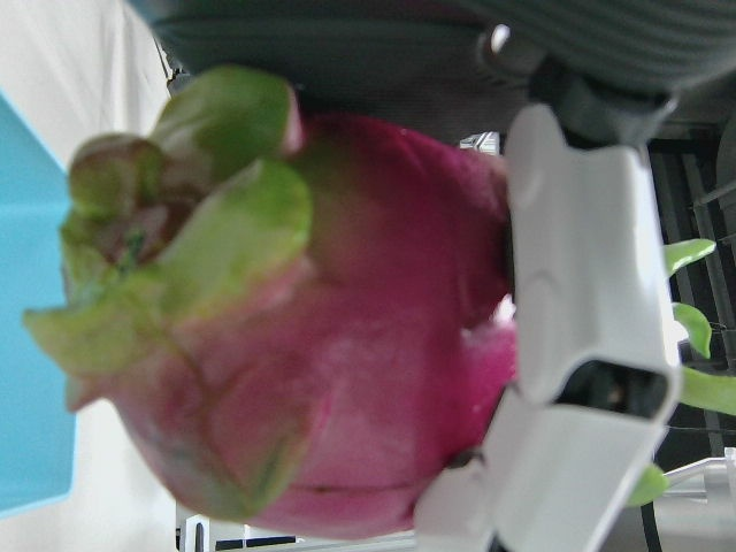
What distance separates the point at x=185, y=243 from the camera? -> Its depth is about 8.0cm.
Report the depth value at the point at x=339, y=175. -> 8.6cm, roughly.
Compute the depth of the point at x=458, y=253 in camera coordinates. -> 9.1cm, roughly.
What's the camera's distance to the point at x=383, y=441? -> Roughly 9.0cm.
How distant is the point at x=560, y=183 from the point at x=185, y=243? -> Around 5.6cm.
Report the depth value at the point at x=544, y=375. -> About 7.4cm from the camera.
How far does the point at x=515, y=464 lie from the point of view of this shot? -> 8.0cm, roughly.
